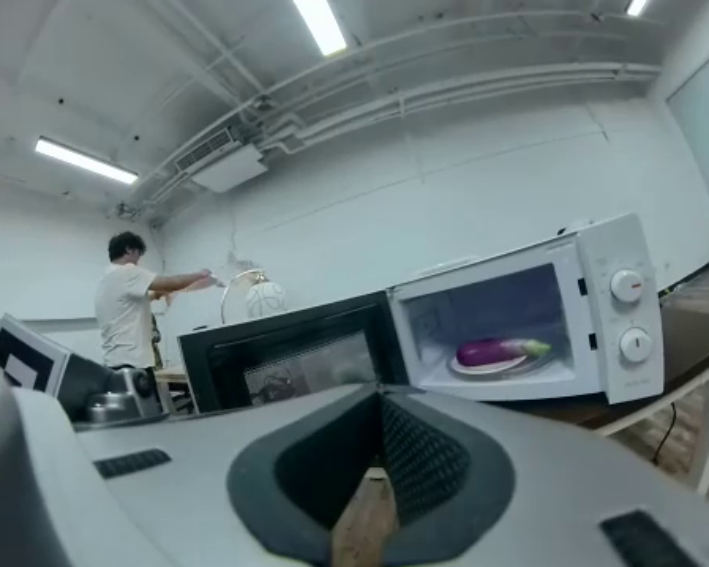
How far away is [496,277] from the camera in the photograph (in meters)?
0.318

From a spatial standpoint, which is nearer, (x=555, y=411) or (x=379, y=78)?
(x=555, y=411)

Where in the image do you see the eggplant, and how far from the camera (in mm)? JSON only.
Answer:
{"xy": [498, 351], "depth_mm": 364}

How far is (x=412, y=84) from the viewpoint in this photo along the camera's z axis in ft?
6.905

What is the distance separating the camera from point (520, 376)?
12.79 inches

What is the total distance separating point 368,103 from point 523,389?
2680 mm

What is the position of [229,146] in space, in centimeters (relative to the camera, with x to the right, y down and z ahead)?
(-144.5, -151.8, 230.9)

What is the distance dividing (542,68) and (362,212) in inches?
103.58

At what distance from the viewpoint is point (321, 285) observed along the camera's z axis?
2.800 meters

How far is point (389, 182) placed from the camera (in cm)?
252.5

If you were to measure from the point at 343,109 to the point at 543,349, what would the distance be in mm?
2963

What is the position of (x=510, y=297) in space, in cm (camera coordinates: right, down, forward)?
(39.0, 4.1, 52.5)

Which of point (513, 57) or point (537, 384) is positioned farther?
point (513, 57)

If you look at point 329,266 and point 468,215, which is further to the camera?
point 329,266

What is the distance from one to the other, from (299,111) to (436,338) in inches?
118.26

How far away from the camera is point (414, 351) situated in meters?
0.449

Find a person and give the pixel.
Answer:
(128,310)

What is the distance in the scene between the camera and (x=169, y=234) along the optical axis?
3.795 meters

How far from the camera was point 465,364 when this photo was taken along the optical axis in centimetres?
40.3
